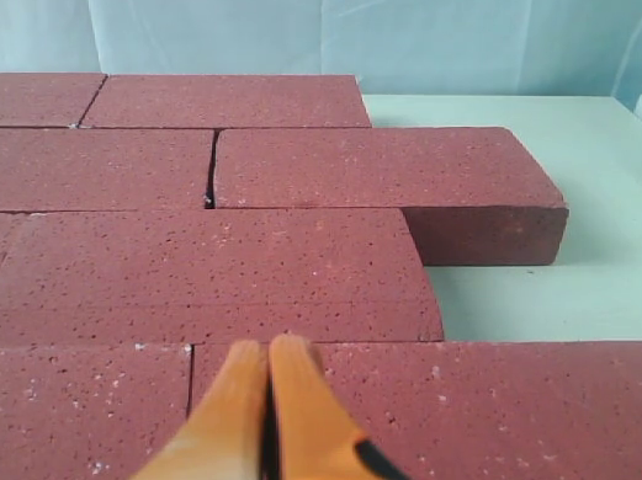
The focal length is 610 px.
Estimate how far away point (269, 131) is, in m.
0.485
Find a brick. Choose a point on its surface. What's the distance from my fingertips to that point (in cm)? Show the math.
Where the fingertips would meet: at (271, 383), depth ≈ 12.0 cm
Brick: at (479, 204), depth ≈ 39.5 cm
Ahead = object depth − fingertip depth = 39.5 − 12.0 = 27.5 cm
Right of the fingertips ≈ 13.4 cm
Down from the fingertips ≈ -4.3 cm
Distance = √(ahead² + right² + down²) = √(27.5² + 13.4² + (-4.3)²) = 30.9 cm
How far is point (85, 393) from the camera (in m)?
0.266
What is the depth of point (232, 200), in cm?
40.0
